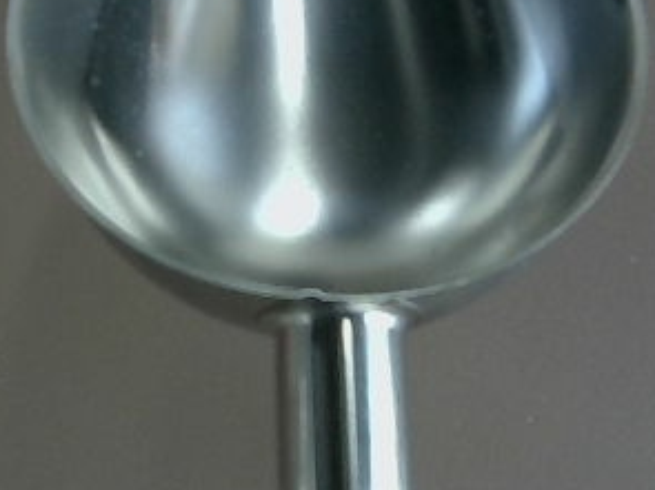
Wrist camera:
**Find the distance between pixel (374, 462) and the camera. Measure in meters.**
About 0.12 meters.

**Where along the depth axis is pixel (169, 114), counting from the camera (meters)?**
About 0.15 meters.

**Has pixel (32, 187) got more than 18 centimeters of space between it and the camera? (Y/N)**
Y.

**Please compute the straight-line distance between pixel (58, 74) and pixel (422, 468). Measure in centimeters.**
About 16 centimeters.

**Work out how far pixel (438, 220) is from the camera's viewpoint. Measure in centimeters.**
About 15 centimeters.

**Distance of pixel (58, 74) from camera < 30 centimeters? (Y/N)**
Y.

